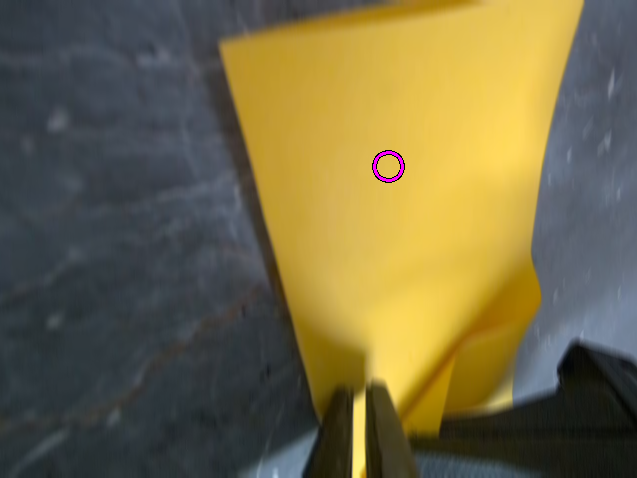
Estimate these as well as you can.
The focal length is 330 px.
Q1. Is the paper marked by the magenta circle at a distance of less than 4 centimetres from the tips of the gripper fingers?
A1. No

